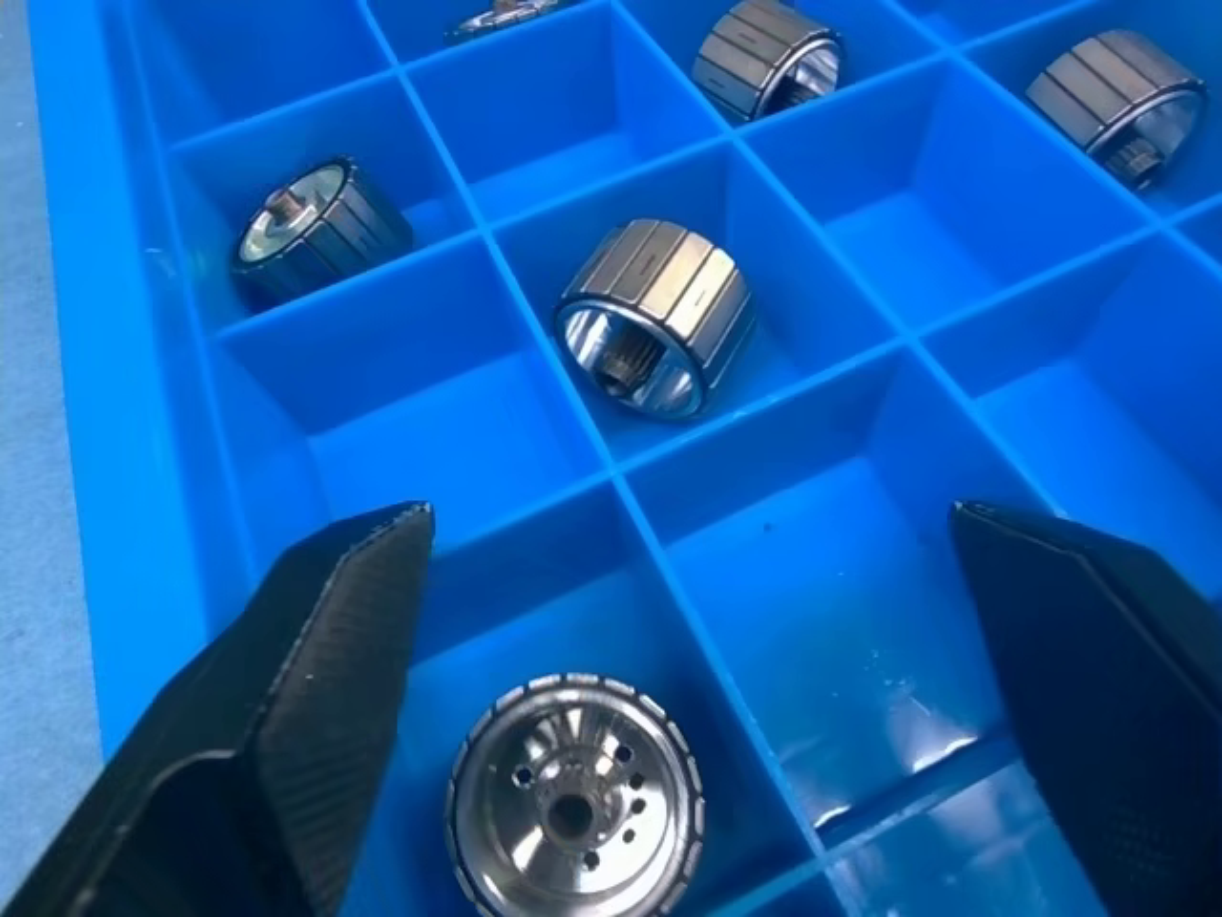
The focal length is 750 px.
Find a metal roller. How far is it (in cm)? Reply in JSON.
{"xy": [655, 316], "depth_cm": 13.2}
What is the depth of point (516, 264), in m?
0.15
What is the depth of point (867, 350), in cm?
11.9
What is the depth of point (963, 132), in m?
0.16
